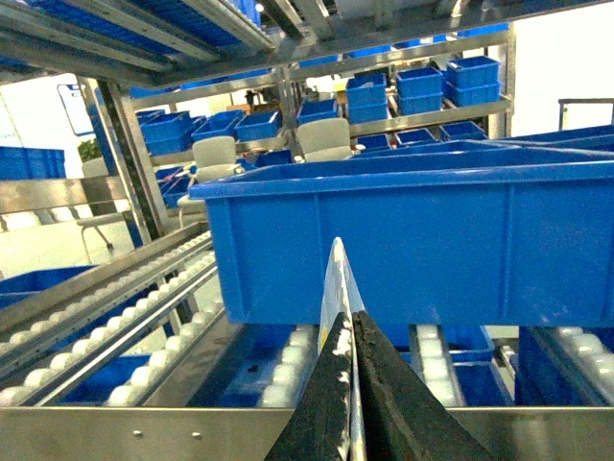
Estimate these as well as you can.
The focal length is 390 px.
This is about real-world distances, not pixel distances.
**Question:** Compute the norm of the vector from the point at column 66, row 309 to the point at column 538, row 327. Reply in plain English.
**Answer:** ~0.768 m

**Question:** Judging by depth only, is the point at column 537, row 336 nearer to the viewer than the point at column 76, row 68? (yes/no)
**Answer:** yes

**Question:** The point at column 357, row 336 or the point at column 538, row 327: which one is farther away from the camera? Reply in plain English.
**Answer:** The point at column 538, row 327 is the farther one.

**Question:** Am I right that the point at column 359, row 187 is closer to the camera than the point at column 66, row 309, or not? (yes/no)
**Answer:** yes

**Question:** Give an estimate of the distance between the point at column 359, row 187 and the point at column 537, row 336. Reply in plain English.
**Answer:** Looks like 0.283 m.

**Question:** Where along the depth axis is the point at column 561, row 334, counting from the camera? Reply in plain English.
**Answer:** About 0.416 m from the camera.

